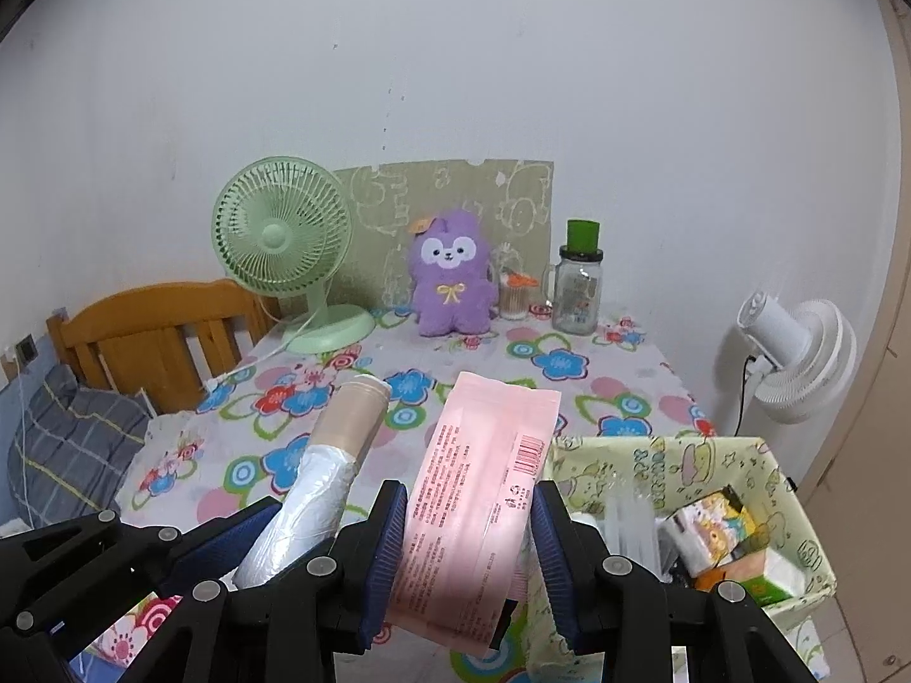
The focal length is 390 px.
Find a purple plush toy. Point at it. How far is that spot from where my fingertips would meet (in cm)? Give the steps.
Where the fingertips would meet: at (471, 501), depth ≈ 12.9 cm
Purple plush toy: at (448, 258), depth ≈ 61.8 cm
Forward = object depth − fingertip depth = 61.8 − 12.9 = 48.9 cm
Right of the fingertips ≈ -3.4 cm
Down from the fingertips ≈ -26.0 cm
Total distance = √(forward² + right² + down²) = √(48.9² + (-3.4)² + (-26.0)²) = 55.5 cm
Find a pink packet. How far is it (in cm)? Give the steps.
Pixel: (469, 504)
Edge pixels: (411, 495), (525, 526)
Size in pixels = √((525 − 411)² + (526 − 495)²) = 118 px
Real size ≈ 3.7 cm
Distance from the camera = focal length × real size / size in pixels = 390 × 3.7 / 118 = 12.2 cm
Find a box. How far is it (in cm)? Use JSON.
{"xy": [680, 469], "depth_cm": 27.6}
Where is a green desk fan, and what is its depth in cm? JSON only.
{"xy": [282, 218], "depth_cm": 45.4}
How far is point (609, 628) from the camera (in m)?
0.064
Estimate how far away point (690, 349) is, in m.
0.806
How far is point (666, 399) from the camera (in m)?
0.481
